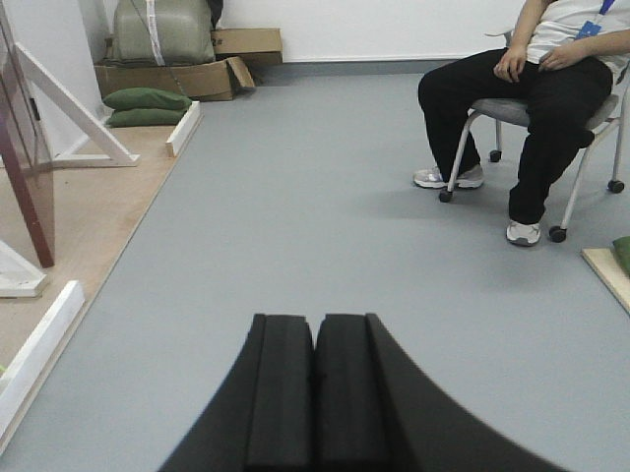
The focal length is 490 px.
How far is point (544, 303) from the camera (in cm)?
151.3
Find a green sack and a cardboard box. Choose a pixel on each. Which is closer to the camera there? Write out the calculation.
Green sack: pixel (136, 97), depth ≈ 278.8 cm
Cardboard box: pixel (257, 46), depth ≈ 334.9 cm
Compare the depths: 278.8 < 334.9
Answer: green sack
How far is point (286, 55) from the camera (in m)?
3.687
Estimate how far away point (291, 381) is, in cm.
10.1
